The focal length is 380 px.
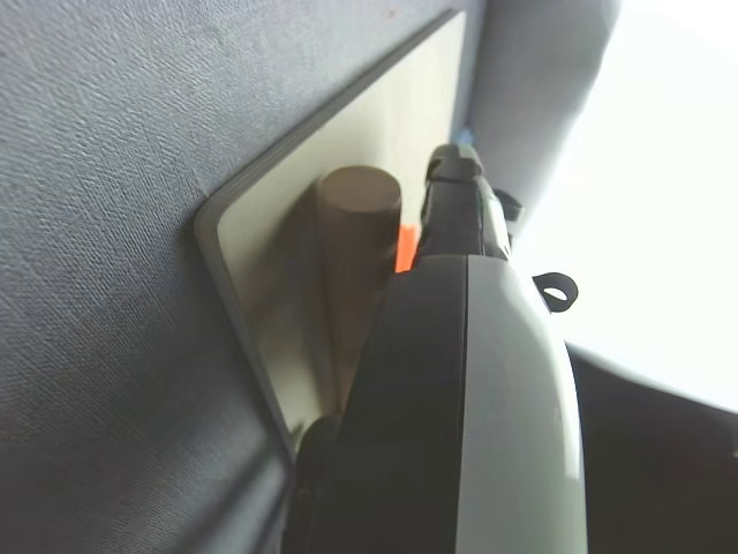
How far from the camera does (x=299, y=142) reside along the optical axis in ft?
0.383
